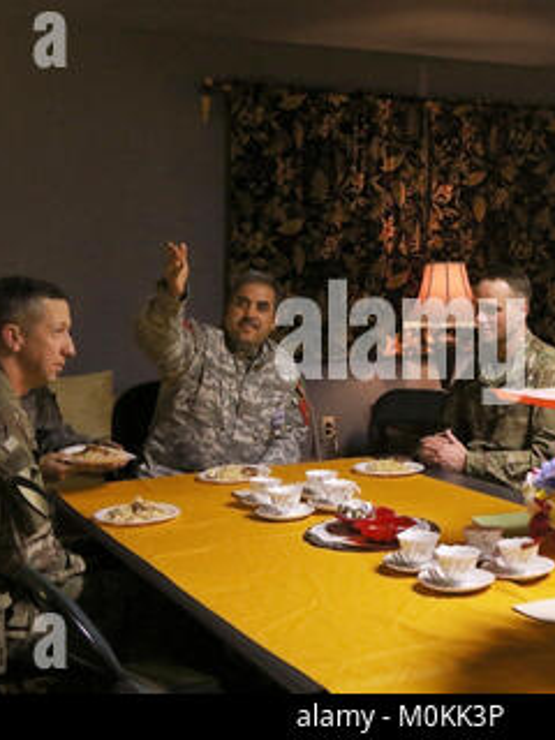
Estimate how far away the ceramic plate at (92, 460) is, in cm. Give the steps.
Edges: (58, 458), (135, 458)
True span: about 21.0 cm
Span in pixels = 135 - 58 = 77 px
Focal length: about 990 px
Depth = focal length * true span / span in pixels = 990 * 21.0 / 77 = 270.0 cm
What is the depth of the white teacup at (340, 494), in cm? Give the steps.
Edges: (319, 492), (361, 492)
True span: about 10.7 cm
Span in pixels = 361 - 319 = 42 px
Depth = focal length * true span / span in pixels = 990 * 10.7 / 42 = 252.2 cm
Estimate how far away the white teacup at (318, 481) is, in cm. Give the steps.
Edges: (304, 477), (337, 477)
True span: about 8.6 cm
Span in pixels = 337 - 304 = 33 px
Depth = focal length * true span / span in pixels = 990 * 8.6 / 33 = 258.0 cm
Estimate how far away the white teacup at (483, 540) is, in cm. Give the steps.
Edges: (465, 528), (496, 545)
True span: about 7.3 cm
Span in pixels = sqrt((496 - 465)^2 + (545 - 528)^2) = 35 px
Depth = focal length * true span / span in pixels = 990 * 7.3 / 35 = 206.5 cm
